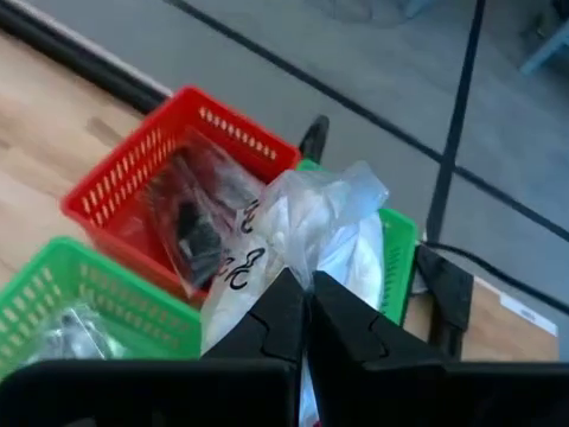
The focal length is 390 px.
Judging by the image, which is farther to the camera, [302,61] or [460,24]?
[460,24]

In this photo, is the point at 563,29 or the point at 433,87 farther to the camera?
the point at 563,29

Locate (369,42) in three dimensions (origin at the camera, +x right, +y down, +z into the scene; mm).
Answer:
(497, -1010, 2294)

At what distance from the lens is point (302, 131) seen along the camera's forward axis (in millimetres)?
1697

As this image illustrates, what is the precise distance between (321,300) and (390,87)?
7.309ft

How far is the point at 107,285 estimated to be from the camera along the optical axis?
231 millimetres

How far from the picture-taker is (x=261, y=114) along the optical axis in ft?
5.478

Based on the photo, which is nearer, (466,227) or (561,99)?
(466,227)

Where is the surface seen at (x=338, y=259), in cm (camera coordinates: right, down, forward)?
(1.6, 1.4, 11.8)

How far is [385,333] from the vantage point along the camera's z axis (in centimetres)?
6.8

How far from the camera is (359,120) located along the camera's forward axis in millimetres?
1867

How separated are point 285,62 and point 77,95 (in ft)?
5.591

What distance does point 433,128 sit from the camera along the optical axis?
2049mm

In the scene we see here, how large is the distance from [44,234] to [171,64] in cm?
155.1

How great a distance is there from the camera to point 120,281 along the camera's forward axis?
223 mm

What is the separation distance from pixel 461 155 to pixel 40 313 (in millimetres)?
2113

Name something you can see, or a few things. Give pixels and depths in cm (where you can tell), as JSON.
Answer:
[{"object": "red basket", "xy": [142, 178], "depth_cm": 30.6}, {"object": "green basket", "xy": [30, 311], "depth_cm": 21.5}, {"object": "clear plastic sachet", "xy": [319, 242]}]

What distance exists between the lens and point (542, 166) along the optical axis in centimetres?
224.8
